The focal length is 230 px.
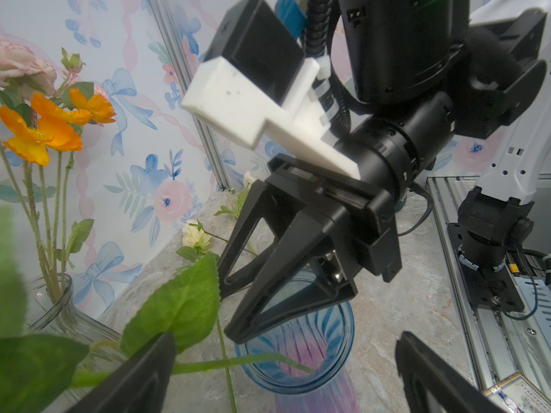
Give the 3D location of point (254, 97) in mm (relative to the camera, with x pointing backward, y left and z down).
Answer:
(-91, 8, -39)

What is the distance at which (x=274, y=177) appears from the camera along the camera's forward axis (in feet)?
0.52

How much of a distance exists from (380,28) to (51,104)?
31.5 centimetres

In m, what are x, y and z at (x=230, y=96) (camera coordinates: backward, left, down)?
(-0.089, 0.017, -0.039)

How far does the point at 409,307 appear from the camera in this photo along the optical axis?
390 millimetres

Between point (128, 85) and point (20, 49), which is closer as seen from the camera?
point (20, 49)

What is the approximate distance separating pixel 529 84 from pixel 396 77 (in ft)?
0.34

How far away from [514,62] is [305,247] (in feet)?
0.58

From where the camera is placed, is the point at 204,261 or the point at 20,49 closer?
the point at 204,261

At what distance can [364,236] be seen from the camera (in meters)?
0.12

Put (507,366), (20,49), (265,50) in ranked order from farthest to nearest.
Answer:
(20,49)
(507,366)
(265,50)

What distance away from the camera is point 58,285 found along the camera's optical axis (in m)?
0.30

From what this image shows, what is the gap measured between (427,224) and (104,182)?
2.521 feet

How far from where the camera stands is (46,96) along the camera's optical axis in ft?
1.27

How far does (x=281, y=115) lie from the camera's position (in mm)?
100

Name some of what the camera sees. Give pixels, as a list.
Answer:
- rose leaf [177,308]

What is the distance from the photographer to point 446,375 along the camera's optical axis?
2.65 inches

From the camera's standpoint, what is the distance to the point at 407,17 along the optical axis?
0.371 ft
